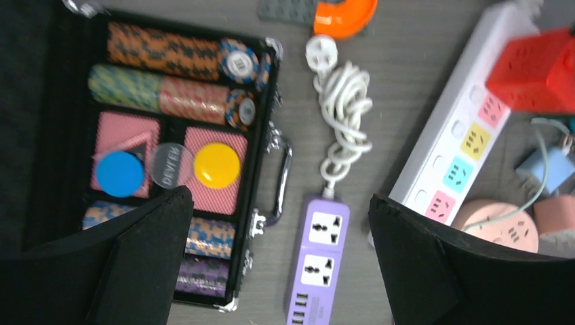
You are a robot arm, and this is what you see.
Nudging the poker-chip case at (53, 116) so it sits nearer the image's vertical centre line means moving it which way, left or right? right
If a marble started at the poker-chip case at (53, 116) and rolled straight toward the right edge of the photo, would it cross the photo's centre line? yes
